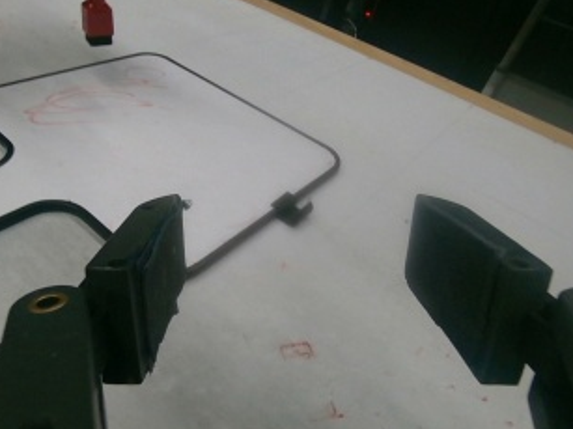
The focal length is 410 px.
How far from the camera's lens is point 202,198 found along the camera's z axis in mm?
223

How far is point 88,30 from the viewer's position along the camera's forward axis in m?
0.242

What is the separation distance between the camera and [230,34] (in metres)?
0.425

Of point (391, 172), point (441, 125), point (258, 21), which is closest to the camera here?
point (391, 172)

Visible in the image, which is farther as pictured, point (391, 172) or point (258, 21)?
point (258, 21)

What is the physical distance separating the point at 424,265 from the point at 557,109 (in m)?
1.698

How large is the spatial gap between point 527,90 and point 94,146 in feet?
5.429

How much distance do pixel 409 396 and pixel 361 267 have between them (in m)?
0.067

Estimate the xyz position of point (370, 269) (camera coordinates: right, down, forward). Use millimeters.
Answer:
(44, 29, 216)

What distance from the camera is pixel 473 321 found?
8.1cm

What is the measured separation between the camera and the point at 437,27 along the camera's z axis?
168.1cm

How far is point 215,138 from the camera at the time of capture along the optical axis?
10.56 inches

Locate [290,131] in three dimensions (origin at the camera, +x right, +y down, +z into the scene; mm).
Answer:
(2, -60, 295)

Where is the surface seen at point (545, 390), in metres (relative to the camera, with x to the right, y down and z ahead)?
(0.041, 0.028, 0.067)

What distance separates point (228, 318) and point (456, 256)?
114 mm

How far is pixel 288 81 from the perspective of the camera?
1.207ft

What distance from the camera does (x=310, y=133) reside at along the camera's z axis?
307mm

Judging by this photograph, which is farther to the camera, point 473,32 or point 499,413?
point 473,32

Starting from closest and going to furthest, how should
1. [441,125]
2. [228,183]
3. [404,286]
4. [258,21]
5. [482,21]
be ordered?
[404,286]
[228,183]
[441,125]
[258,21]
[482,21]

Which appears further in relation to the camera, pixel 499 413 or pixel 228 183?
pixel 228 183

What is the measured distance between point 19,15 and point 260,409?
403 mm

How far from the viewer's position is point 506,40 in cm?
147.0

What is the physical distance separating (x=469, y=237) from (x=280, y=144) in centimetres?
20.8
